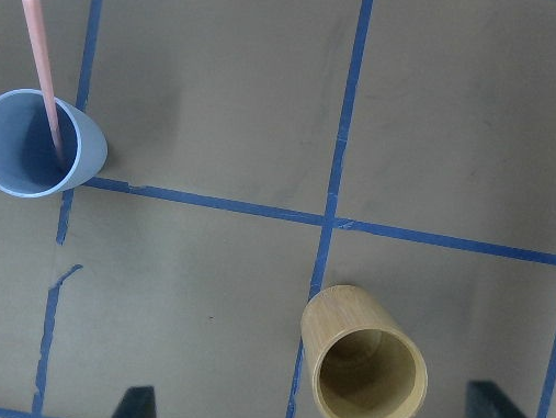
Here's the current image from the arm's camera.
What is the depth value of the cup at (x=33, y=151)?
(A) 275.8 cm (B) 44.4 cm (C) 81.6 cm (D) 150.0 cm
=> (B)
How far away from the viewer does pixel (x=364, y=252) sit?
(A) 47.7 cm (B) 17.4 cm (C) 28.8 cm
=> (A)
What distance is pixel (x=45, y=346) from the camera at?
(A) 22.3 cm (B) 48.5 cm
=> (B)
